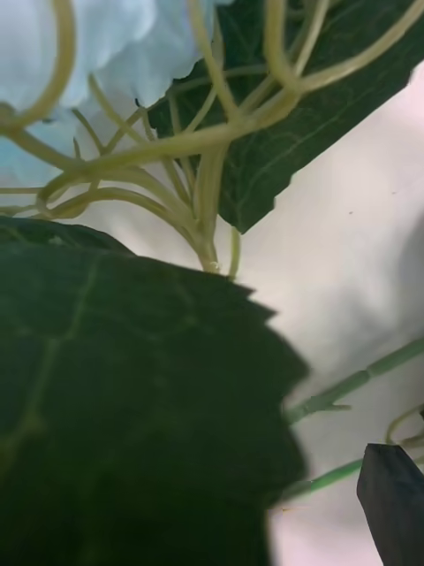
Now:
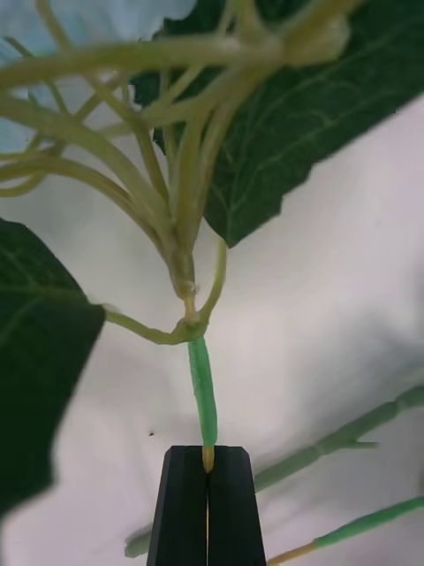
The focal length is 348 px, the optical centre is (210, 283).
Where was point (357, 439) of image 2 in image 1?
[333, 403]
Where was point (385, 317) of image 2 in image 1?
[358, 298]
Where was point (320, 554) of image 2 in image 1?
[300, 502]
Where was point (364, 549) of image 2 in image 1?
[338, 498]
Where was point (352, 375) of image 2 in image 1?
[329, 347]
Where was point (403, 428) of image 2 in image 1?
[373, 393]
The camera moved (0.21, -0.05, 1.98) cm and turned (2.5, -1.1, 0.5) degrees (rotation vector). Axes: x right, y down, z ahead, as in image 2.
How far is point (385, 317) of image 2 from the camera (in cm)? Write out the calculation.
In image 1: (358, 298)
Lens distortion: small
Corrected for the turn = (358, 298) rotated by (-2.5, 1.1, -0.5) degrees = (367, 312)
Disparity in x = 367 − 385 = -18 px
Pixels from centre = 367 − 210 = 157 px
Depth = (focal length × move right − pixels from centre × move ahead) ÷ disparity = (348 × 0.21 − 157 × 1.98) ÷ (-18) = (73.08 − 310.86) ÷ (-18) = -237.78 ÷ (-18) = 13.2 cm
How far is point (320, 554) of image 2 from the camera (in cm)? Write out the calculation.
In image 1: (300, 502)
Lens distortion: too large to triangulate
Depth ≈ 16.6 cm
